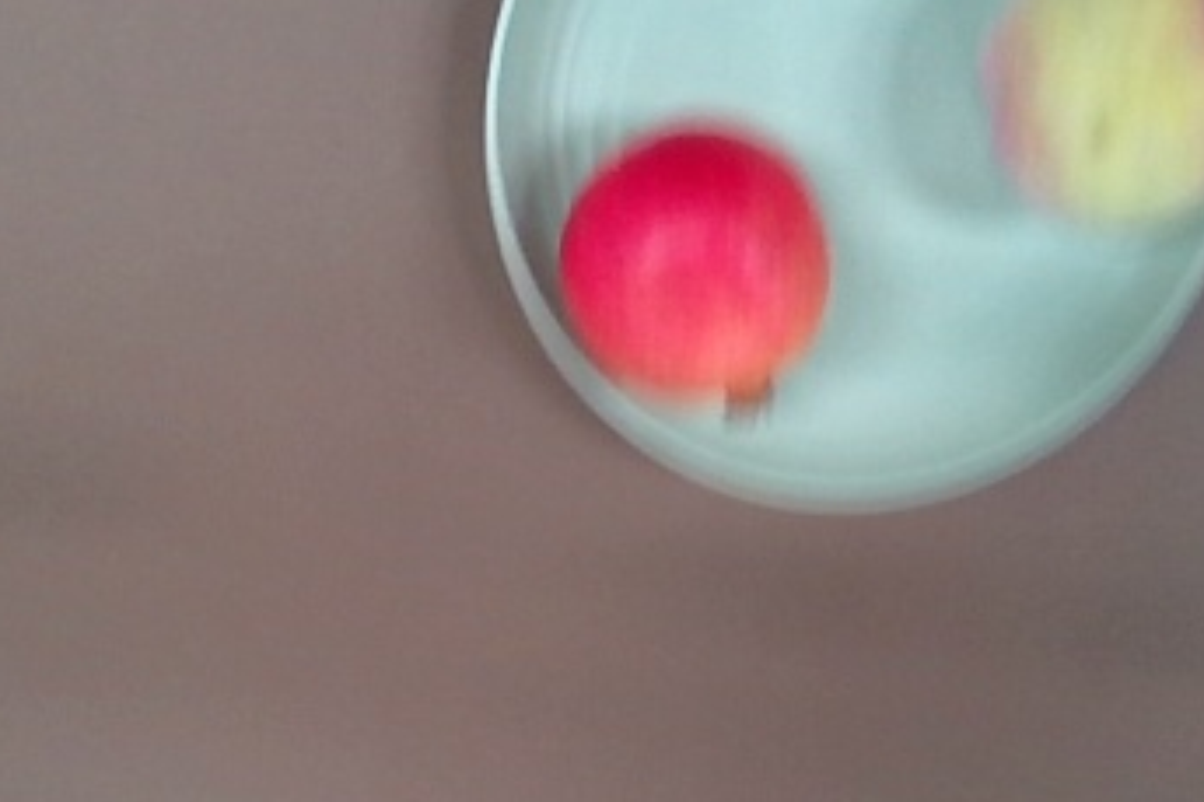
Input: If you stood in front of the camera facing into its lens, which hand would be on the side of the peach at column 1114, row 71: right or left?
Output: left
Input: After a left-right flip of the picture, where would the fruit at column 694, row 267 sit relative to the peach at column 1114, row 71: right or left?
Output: right
